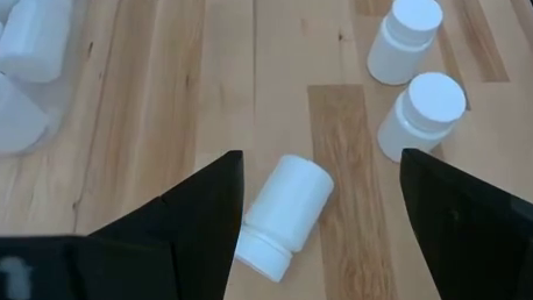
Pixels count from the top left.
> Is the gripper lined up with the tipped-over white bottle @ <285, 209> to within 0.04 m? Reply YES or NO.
NO
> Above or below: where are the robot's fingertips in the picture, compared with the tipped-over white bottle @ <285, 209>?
above
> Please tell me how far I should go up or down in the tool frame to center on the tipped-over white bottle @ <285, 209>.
0.081 m down
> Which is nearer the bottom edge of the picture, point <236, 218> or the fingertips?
point <236, 218>
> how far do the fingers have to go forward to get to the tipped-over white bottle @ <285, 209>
0.091 m
